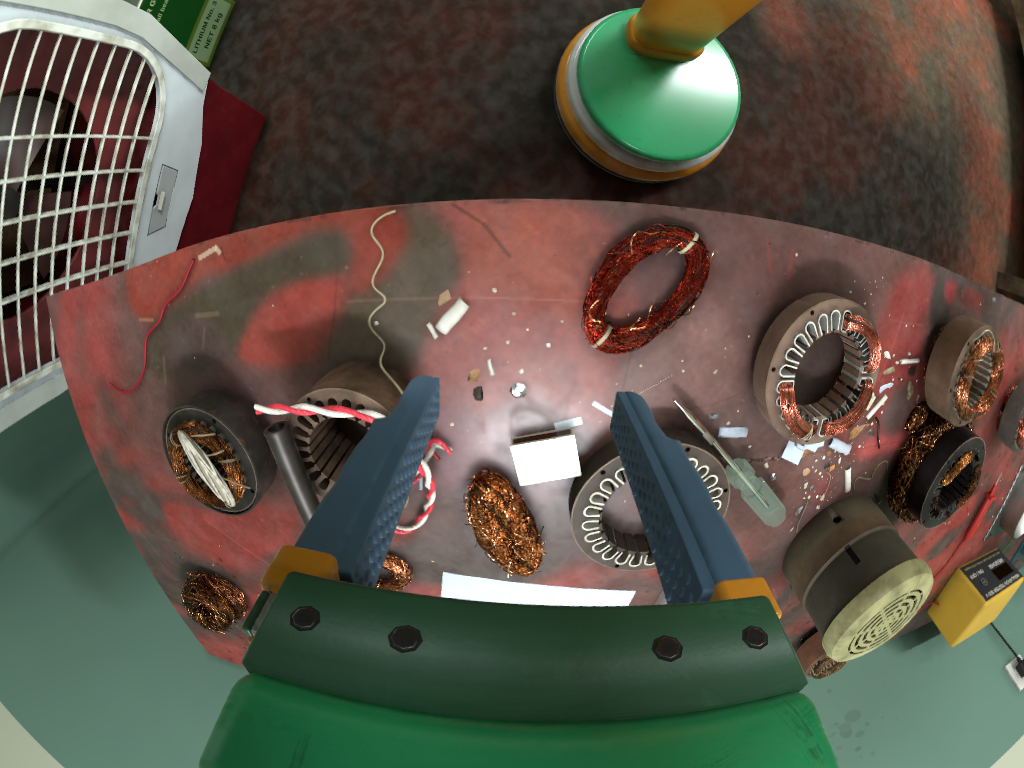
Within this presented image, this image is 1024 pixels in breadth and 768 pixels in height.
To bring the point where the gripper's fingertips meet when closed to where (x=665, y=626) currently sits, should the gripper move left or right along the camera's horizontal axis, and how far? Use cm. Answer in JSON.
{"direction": "right", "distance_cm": 1.7}

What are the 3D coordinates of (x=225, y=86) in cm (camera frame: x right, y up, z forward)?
(-81.3, 84.4, 81.7)

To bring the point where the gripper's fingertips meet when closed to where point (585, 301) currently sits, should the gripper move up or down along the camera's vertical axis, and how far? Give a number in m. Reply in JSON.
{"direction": "up", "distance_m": 0.067}

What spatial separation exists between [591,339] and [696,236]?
4.19 inches

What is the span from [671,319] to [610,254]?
0.065 metres

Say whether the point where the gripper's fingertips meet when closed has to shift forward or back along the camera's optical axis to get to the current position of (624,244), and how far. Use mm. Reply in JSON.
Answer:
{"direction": "forward", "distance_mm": 108}

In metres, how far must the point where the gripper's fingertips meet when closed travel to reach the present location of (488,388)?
0.165

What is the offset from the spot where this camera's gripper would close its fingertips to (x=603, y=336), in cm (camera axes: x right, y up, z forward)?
(5.9, 4.1, 13.0)

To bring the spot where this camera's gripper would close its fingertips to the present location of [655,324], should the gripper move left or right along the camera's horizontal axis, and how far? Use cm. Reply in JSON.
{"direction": "right", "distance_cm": 9.7}

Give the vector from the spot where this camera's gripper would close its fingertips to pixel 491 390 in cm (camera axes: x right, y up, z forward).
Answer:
(-2.2, 0.3, 16.4)

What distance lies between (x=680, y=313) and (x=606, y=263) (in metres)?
0.067

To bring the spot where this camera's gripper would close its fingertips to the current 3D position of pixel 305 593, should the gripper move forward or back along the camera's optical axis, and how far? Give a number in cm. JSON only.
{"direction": "back", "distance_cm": 11.3}

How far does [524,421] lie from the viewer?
34.2 cm

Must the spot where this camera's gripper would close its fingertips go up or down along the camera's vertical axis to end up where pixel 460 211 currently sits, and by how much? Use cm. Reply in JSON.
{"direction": "up", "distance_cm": 12.7}

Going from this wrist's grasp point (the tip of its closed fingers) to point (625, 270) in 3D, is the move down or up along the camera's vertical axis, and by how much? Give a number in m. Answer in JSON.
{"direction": "up", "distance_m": 0.085}

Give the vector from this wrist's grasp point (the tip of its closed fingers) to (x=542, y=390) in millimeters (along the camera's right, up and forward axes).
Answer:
(18, 3, 163)

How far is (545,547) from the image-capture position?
39.5 centimetres

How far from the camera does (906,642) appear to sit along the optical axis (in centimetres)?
51.9

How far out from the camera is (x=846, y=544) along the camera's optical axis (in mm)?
324

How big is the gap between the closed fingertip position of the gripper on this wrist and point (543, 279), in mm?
154
